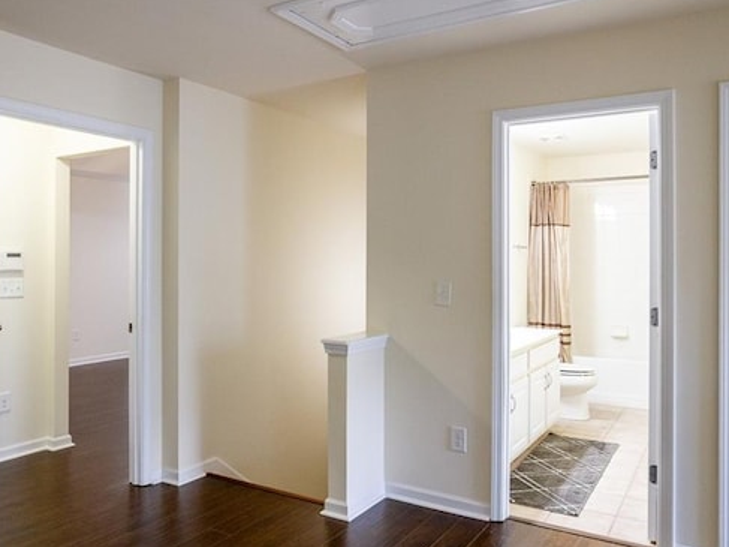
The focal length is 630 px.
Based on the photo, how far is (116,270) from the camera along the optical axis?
29.0 feet

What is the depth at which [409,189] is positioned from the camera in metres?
3.58

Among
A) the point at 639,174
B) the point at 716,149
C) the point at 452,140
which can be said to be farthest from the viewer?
the point at 639,174

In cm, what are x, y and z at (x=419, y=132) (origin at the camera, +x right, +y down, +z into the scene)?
(30, -78, 355)

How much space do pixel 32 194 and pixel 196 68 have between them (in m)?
1.78

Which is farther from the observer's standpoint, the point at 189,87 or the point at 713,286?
the point at 189,87

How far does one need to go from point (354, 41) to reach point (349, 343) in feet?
5.03

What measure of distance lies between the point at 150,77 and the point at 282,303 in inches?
73.0

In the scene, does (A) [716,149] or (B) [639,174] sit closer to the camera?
(A) [716,149]

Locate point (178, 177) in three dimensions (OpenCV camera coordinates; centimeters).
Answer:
(-113, -59, 378)

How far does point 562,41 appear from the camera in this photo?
3164 mm

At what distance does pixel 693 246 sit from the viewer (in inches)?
114

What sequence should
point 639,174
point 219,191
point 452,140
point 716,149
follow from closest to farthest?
point 716,149
point 452,140
point 219,191
point 639,174

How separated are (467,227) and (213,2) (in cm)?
167

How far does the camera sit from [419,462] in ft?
11.6

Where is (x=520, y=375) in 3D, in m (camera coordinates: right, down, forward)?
(1.05, 0.69, 4.33)

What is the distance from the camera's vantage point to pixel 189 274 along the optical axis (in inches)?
152

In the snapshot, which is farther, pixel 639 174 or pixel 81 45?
pixel 639 174

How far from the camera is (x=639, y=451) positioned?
4754mm

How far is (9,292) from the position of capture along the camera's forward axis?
14.1 feet

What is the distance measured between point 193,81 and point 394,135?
132 cm

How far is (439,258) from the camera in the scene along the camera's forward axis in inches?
137

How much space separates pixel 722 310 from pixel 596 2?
143 cm
